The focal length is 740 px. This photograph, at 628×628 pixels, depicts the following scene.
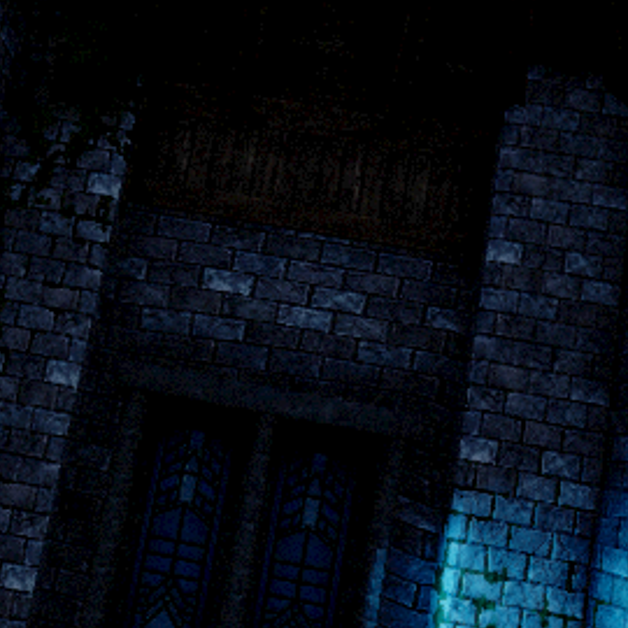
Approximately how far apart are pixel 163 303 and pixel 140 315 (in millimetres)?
205

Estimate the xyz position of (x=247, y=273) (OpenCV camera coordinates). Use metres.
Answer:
(-0.56, -0.31, 5.90)

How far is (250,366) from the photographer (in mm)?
5744

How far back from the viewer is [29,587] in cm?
497

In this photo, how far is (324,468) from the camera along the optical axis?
5996mm

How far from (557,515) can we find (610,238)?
2.09m

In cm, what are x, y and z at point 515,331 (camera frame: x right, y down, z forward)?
(142, 15, 573)

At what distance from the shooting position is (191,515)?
5800mm

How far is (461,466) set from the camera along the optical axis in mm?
5503

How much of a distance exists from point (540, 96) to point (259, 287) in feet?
8.58

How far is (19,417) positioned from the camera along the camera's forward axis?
519 centimetres

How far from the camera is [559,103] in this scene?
6.16m

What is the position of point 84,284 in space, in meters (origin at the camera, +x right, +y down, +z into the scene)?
(-1.75, -0.21, 5.45)

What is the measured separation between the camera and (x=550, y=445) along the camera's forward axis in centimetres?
558

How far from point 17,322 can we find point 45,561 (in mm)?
1802

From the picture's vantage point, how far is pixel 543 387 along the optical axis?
5665 mm

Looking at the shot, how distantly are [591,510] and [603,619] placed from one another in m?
0.73
